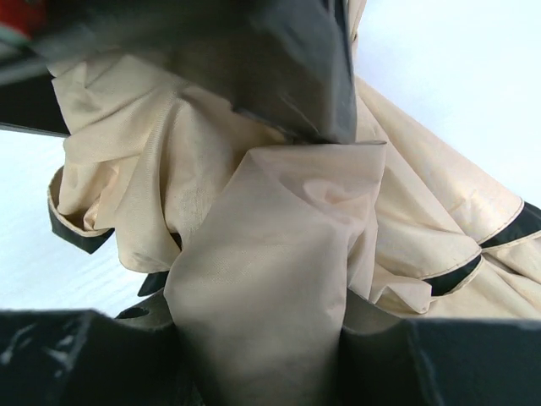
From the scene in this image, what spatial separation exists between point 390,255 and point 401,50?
4.01 inches

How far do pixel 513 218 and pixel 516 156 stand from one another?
39mm

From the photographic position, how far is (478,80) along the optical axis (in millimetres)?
163

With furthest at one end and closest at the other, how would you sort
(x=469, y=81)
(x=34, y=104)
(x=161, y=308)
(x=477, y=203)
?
(x=469, y=81) → (x=477, y=203) → (x=34, y=104) → (x=161, y=308)

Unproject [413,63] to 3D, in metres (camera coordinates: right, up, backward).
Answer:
(0.070, 0.070, -0.161)

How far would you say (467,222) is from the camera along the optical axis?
0.143 meters

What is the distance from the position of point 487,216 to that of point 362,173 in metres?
0.081

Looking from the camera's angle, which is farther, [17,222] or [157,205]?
[17,222]

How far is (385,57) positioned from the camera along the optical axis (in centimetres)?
16.0

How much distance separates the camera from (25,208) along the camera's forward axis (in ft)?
0.481

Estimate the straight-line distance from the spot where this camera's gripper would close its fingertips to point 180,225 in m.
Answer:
0.057

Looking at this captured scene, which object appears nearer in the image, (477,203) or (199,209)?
(199,209)

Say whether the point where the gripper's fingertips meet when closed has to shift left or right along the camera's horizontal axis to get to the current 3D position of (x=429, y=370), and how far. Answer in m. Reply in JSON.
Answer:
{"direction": "right", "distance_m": 0.019}

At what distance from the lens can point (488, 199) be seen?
14.4cm

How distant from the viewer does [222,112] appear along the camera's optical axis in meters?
0.097

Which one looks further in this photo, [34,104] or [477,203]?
[477,203]

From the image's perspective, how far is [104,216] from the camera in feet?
0.371

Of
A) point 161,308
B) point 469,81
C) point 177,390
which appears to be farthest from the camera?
point 469,81

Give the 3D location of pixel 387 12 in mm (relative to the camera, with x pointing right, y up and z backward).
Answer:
(57, 95, -160)

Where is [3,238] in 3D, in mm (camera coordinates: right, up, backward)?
(-119, -15, -146)

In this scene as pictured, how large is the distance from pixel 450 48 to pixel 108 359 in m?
0.191

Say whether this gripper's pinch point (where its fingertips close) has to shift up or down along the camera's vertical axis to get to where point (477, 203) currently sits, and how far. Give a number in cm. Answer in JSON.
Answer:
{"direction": "up", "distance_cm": 2.1}

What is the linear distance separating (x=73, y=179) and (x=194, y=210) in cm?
4.5

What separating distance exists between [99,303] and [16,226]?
5.0 centimetres

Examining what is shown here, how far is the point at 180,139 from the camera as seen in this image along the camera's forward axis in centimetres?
9.7

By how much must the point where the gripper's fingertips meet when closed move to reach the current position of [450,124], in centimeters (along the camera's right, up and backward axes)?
(9.2, 6.0, -1.2)

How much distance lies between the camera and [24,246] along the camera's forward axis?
0.146m
